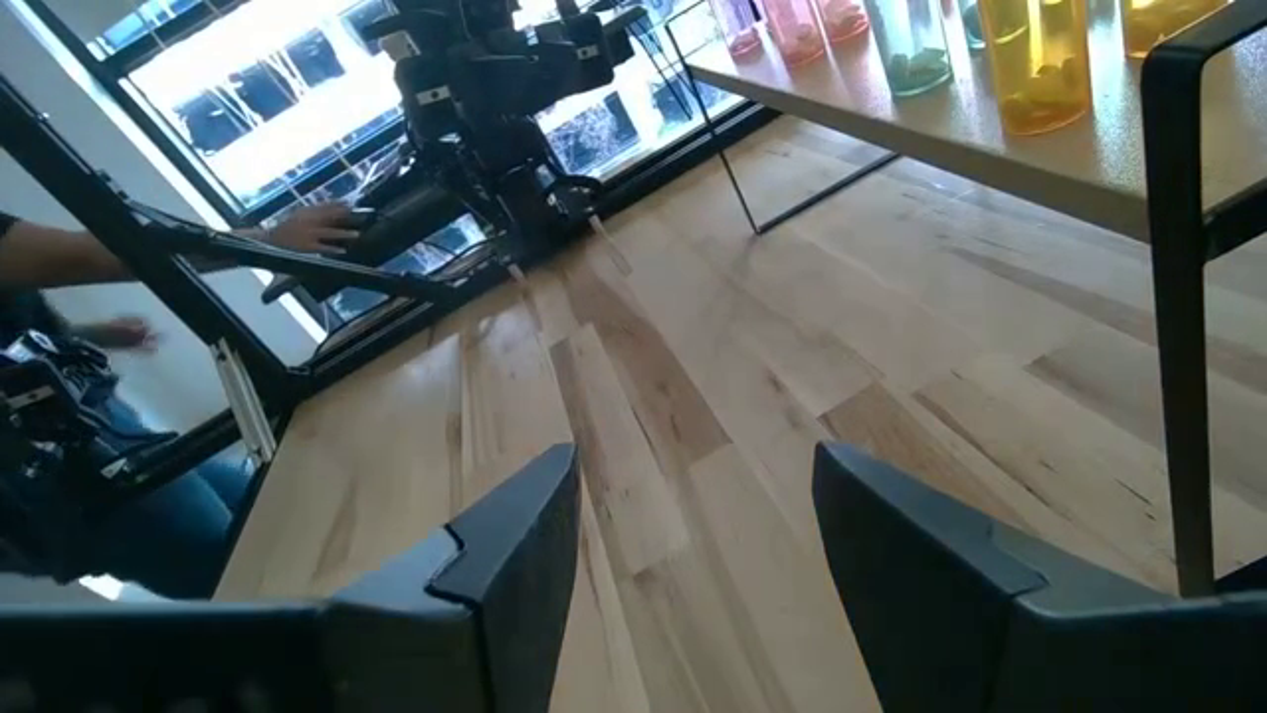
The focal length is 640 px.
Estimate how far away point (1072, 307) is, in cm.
31.9
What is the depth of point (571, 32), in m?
0.541
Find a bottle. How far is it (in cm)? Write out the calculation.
Pixel: (917, 42)
Opposite edges: (880, 49), (944, 38)
Size in pixels = √((944 − 880)² + (49 − 38)²) = 65 px
Actual size ≈ 2.2 cm
Distance from the camera = focal length × actual size / size in pixels = 640 × 2.2 / 65 = 21.7 cm
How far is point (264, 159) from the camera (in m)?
3.207
